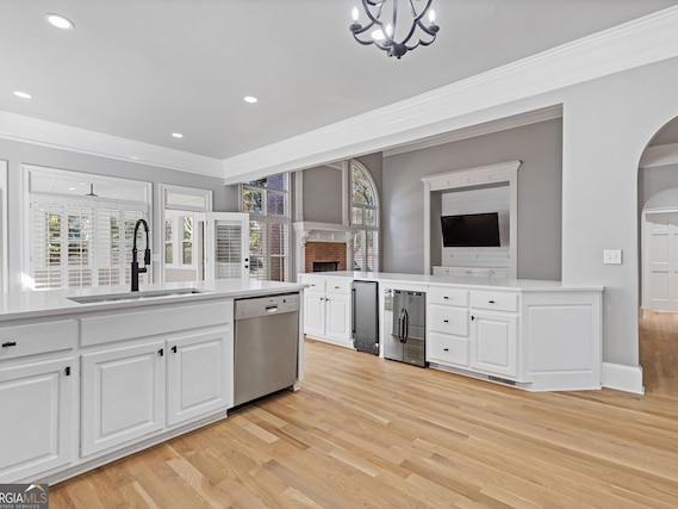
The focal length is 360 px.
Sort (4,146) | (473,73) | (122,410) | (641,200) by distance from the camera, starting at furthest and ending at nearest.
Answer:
(641,200), (4,146), (473,73), (122,410)

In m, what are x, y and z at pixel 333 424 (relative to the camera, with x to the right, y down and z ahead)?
(-0.03, 1.13, 2.42)

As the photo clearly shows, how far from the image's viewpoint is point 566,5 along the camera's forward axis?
7.65 ft

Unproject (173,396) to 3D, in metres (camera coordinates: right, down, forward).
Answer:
(-1.00, 0.86, 2.25)

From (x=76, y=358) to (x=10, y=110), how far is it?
151 inches

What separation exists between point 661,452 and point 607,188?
187cm

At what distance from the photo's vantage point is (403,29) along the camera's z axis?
266 cm

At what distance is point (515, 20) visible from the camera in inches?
97.7

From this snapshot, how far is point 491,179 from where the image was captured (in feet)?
19.6

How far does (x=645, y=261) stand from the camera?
22.7 feet

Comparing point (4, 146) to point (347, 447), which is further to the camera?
point (4, 146)

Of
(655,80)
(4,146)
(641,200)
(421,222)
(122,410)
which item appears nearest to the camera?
(122,410)

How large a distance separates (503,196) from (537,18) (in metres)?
4.55

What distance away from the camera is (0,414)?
5.44ft

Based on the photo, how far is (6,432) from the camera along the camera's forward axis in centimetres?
167

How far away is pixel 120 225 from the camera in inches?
200

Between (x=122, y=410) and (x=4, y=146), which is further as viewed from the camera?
(x=4, y=146)

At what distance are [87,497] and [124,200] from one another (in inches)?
166

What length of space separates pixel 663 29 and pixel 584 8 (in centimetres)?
65

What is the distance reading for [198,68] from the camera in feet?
10.4

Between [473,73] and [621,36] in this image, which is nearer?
[621,36]

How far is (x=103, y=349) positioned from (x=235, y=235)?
4056 mm

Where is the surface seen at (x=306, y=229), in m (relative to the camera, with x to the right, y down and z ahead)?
(-0.56, -0.45, 6.53)
